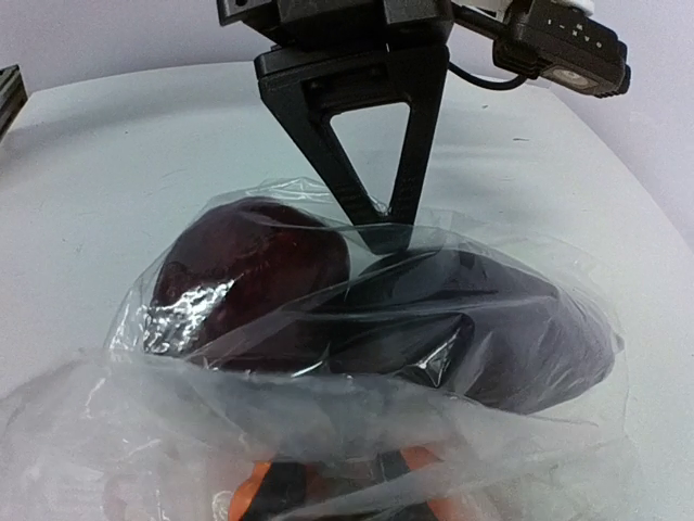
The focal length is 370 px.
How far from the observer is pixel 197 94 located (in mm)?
306

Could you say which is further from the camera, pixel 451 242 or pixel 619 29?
pixel 619 29

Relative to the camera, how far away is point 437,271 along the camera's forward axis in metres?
0.14

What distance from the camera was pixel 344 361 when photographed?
0.372 feet

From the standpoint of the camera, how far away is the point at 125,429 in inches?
5.31

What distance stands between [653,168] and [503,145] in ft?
0.82

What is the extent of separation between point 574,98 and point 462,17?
0.50 metres

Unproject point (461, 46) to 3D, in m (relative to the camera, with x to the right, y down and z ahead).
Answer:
(0.158, -0.278, 0.411)

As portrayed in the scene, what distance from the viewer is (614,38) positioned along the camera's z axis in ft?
0.30

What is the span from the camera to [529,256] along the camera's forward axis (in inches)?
9.50

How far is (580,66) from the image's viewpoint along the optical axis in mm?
100

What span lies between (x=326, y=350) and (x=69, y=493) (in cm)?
13.8

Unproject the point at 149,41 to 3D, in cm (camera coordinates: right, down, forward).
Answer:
(-20.2, -23.3, 31.4)

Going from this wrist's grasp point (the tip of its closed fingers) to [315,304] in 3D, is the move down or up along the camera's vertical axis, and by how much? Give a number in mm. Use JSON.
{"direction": "up", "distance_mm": 38}

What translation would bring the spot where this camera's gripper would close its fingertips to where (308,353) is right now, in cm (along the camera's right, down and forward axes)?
(-0.9, -2.4, 1.8)

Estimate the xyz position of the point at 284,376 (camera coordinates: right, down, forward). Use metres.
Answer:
(-0.016, 0.034, 0.108)

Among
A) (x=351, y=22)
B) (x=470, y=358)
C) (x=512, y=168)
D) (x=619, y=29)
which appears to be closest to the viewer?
(x=351, y=22)

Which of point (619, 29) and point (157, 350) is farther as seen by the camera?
point (619, 29)

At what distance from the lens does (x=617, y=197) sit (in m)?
0.32

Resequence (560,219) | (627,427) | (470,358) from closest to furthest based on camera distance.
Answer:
1. (470,358)
2. (627,427)
3. (560,219)

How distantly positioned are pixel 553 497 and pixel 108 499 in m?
0.21

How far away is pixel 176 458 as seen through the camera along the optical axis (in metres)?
0.13

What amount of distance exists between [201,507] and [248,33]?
417 millimetres

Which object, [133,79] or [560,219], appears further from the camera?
[133,79]

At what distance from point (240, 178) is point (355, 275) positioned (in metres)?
0.15

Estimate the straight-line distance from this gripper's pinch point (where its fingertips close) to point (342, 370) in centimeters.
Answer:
2.6

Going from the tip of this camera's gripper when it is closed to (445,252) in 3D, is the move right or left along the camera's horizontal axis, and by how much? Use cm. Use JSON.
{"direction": "right", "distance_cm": 4.2}
